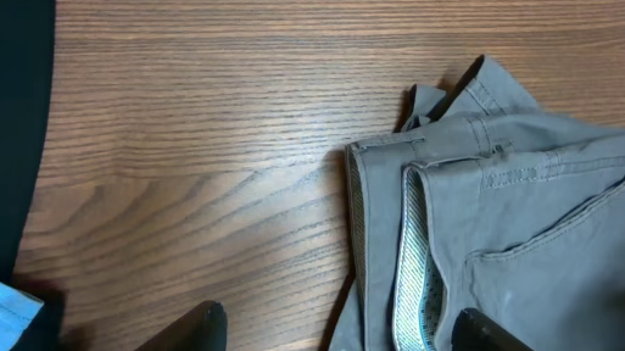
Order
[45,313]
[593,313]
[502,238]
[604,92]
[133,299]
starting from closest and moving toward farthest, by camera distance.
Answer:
[45,313]
[133,299]
[502,238]
[593,313]
[604,92]

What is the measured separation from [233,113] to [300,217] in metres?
0.083

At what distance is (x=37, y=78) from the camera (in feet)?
0.797

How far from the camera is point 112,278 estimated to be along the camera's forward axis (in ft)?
0.819

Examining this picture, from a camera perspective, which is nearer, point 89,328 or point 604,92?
point 89,328

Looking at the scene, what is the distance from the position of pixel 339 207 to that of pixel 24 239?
0.191 metres

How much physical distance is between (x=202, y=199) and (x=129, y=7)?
0.421 feet

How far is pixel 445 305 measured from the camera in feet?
0.817

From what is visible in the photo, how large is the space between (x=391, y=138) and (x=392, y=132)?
3.2cm

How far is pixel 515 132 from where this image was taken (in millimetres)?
274

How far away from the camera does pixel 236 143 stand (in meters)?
0.267

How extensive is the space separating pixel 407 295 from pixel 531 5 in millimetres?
260

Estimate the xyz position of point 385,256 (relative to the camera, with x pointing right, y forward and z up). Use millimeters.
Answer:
(47, 249, -52)

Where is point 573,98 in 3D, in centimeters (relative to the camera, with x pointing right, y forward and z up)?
(22.4, 32.2, 6.6)

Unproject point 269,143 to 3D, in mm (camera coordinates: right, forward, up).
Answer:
(-28, 271, 22)

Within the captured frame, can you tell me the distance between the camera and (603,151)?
28.4 centimetres

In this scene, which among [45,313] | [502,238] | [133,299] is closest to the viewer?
[45,313]

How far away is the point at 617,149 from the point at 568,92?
0.209 feet

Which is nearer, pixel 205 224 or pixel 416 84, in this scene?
pixel 205 224

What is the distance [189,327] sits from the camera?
0.258 feet

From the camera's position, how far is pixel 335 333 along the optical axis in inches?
10.71

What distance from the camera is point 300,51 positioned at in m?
0.278
